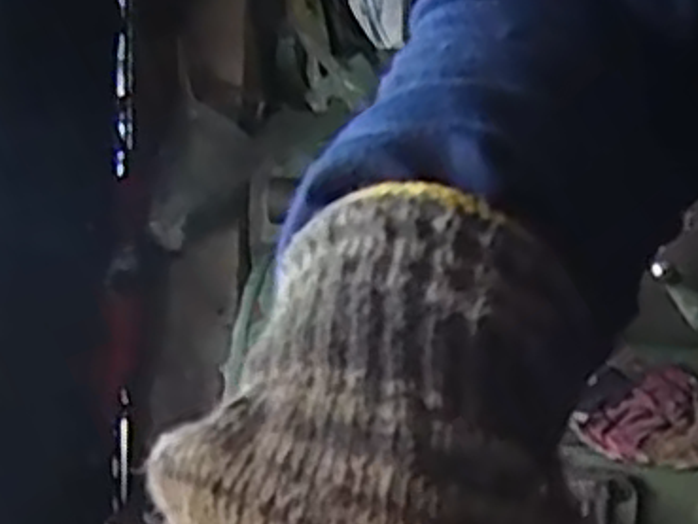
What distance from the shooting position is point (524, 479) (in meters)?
0.182

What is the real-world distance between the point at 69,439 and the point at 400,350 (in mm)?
2028

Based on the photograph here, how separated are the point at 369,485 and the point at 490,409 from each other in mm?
26

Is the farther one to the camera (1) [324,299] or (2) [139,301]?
(2) [139,301]

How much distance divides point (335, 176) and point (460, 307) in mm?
50

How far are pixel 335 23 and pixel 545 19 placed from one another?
6.726 feet

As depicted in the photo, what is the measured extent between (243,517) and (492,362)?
2.02 inches

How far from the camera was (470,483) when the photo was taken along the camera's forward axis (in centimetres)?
18.0

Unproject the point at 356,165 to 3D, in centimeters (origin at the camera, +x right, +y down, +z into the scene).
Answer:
(0.2, -2.0, 22.7)

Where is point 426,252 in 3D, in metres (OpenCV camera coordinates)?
(0.015, -0.002, 0.205)

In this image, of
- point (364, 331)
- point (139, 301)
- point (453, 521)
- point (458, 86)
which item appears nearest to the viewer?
point (453, 521)

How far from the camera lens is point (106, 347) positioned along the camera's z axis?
2.098m

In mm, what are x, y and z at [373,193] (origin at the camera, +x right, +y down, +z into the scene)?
(5, -14, 218)

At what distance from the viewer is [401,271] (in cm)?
20.3

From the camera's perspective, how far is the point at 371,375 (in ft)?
0.627

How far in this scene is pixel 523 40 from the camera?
0.276 m

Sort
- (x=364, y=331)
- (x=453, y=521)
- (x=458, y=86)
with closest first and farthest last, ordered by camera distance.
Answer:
(x=453, y=521) < (x=364, y=331) < (x=458, y=86)

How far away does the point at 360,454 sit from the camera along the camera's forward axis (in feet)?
0.597

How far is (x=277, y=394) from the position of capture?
20.0cm

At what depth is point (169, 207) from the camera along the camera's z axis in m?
1.857

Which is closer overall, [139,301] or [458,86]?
[458,86]

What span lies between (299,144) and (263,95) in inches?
15.46
